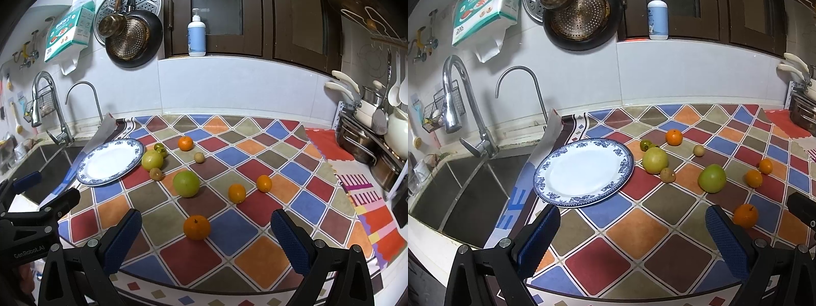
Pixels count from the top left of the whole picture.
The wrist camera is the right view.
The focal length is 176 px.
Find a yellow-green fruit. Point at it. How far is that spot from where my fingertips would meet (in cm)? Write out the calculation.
Where the fingertips would meet: pixel (632, 201), depth ≈ 13.1 cm
Yellow-green fruit: pixel (655, 160), depth ≈ 32.1 cm
Forward = object depth − fingertip depth = 32.1 − 13.1 = 19.0 cm
Right of the fingertips ≈ 4.1 cm
Down from the fingertips ≈ -2.6 cm
Total distance = √(forward² + right² + down²) = √(19.0² + 4.1² + (-2.6)²) = 19.6 cm
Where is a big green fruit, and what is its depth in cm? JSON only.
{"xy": [712, 178], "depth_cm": 26.9}
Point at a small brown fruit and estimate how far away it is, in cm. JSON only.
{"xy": [668, 175], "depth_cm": 30.9}
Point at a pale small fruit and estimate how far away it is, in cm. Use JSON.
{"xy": [699, 150], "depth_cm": 36.7}
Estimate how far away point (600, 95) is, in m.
0.528
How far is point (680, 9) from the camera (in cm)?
42.9
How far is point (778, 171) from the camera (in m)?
0.306
